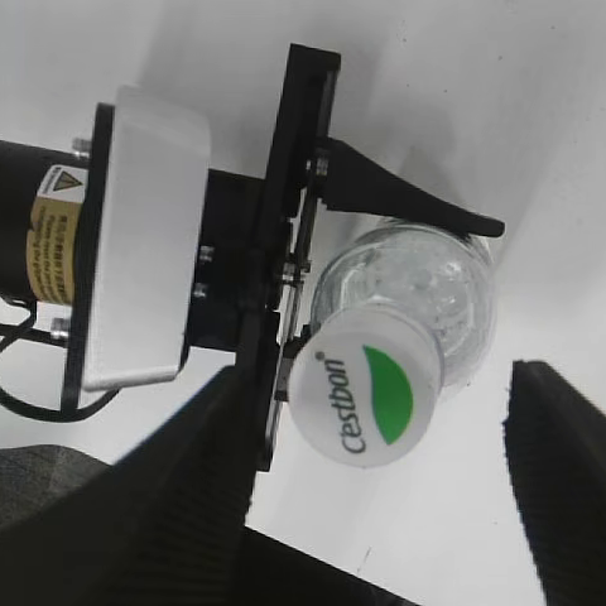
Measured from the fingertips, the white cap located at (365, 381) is 8 millimeters away.
